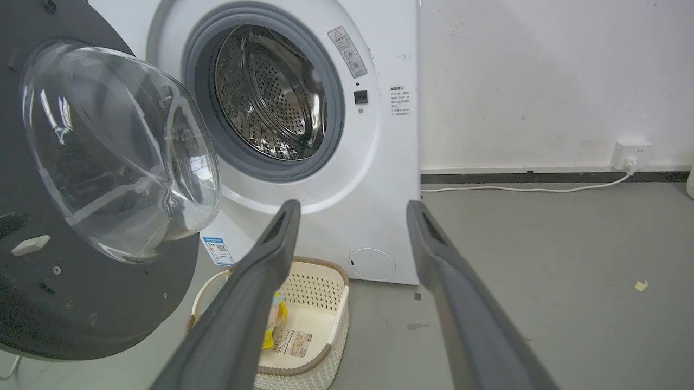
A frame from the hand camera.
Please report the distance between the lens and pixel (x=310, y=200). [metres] Looks like 0.599 metres.
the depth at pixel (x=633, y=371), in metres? The camera is 0.438 metres from pixel (x=633, y=371).
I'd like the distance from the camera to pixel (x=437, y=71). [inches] Roughly 34.2 inches.
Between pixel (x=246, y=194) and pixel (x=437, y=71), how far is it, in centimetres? ~70.9 centimetres
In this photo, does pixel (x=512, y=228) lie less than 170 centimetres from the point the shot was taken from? Yes.
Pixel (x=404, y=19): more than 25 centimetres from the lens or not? Yes.
